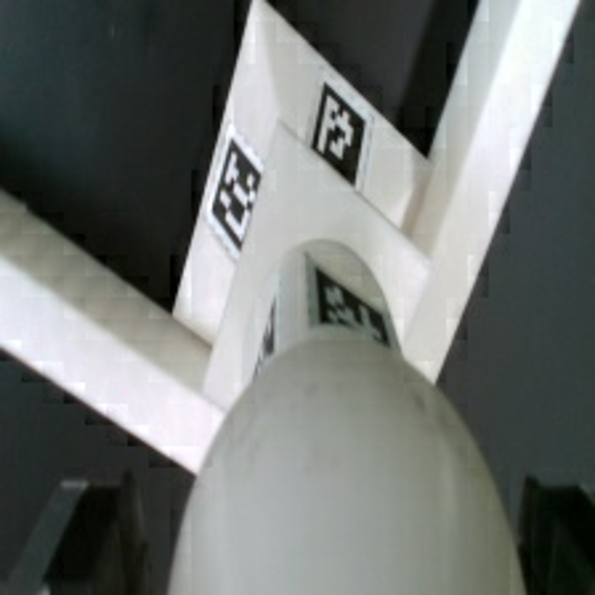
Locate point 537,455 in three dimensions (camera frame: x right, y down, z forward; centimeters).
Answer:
(12.9, 5.0, 23.1)

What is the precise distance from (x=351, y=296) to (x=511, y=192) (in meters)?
0.12

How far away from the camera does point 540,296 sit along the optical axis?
0.692 ft

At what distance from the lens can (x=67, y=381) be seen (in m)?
0.16

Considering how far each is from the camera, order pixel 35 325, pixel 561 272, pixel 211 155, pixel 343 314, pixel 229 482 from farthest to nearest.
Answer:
pixel 561 272, pixel 211 155, pixel 35 325, pixel 343 314, pixel 229 482

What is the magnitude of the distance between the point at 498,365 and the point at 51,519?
203 millimetres

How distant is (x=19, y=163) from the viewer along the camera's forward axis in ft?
0.57

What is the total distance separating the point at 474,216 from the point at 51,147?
172 millimetres

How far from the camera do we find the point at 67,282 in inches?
6.44

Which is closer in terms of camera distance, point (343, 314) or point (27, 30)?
point (343, 314)

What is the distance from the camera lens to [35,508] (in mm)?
208

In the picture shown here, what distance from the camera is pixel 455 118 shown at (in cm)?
17.4

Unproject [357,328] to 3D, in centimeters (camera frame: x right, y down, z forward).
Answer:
(1.4, 0.5, 10.3)

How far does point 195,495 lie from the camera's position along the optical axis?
69 millimetres

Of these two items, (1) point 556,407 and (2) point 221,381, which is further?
(1) point 556,407

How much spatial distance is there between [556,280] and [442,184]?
8.2 cm

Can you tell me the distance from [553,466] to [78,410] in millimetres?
249

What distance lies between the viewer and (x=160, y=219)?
7.27 inches

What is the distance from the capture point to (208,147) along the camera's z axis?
0.18 meters

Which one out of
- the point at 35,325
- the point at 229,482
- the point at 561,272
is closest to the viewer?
the point at 229,482

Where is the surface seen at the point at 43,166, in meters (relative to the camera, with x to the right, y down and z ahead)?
(-0.107, -0.030, 0.175)

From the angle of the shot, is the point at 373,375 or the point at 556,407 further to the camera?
the point at 556,407
